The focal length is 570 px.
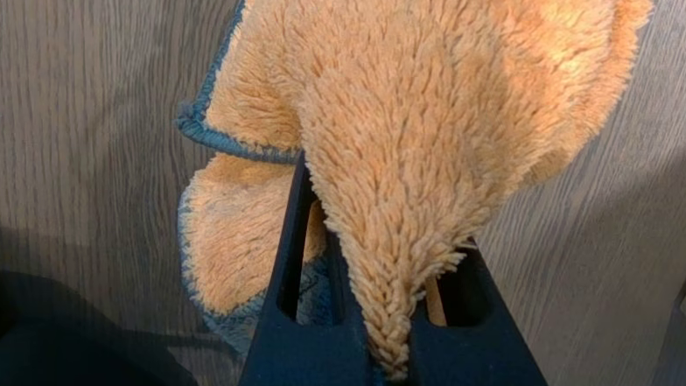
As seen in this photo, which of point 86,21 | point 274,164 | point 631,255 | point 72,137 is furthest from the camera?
point 631,255

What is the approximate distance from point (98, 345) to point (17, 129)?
7.70 inches

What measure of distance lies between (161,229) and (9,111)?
0.151 m

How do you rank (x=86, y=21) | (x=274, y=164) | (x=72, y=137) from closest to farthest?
1. (x=274, y=164)
2. (x=86, y=21)
3. (x=72, y=137)

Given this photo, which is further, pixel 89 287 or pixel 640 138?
pixel 89 287

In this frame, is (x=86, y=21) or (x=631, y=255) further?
(x=631, y=255)

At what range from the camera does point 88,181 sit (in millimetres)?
451

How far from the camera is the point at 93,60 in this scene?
0.404 metres

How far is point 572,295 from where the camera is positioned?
50.4cm

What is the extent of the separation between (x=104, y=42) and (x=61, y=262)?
208mm

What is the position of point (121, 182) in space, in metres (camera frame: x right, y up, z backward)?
(-0.183, 0.009, -0.451)

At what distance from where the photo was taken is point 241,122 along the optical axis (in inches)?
5.27

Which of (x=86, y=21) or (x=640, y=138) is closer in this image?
(x=86, y=21)

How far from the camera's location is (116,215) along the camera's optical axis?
0.466 metres

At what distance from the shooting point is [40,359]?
41.3 cm

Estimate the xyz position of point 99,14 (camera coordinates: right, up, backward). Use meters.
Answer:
(-0.176, 0.129, -0.389)

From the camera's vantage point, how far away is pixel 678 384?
1.813 ft

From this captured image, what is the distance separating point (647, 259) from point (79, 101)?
483 millimetres

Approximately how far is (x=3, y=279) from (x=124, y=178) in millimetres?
167

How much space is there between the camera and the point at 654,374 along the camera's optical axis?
0.546 meters

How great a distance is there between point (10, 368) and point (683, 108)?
52.5cm

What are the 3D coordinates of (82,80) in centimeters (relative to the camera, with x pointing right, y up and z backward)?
(-19.9, 8.5, -41.1)

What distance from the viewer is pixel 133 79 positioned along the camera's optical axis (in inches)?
16.17
